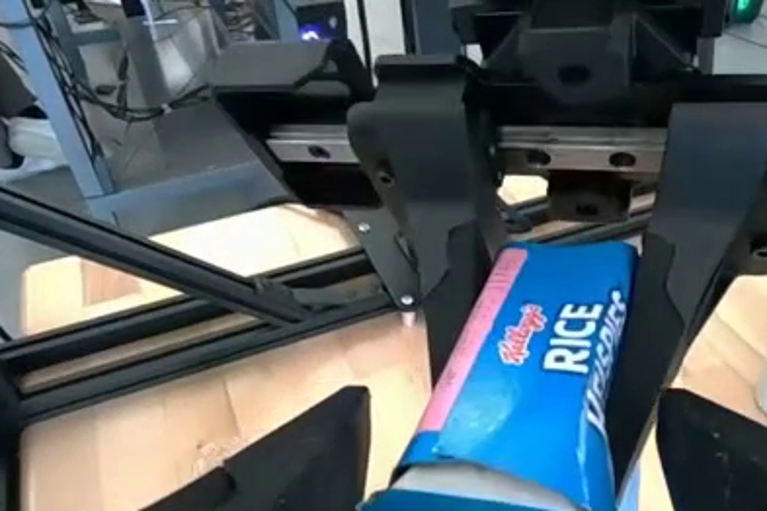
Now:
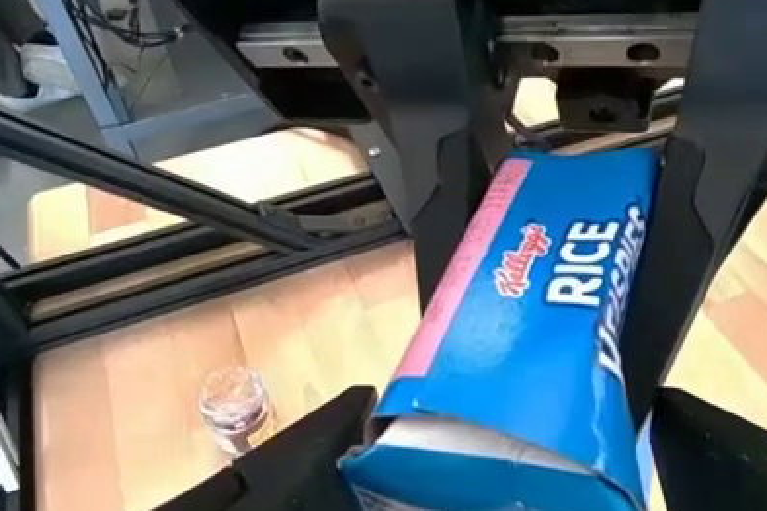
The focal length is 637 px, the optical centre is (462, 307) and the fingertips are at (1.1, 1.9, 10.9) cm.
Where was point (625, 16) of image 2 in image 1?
[606, 129]
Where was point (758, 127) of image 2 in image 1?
[719, 226]
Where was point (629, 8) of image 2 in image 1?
[610, 123]
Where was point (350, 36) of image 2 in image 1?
[374, 141]
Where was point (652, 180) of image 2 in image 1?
[631, 269]
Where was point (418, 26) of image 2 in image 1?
[434, 135]
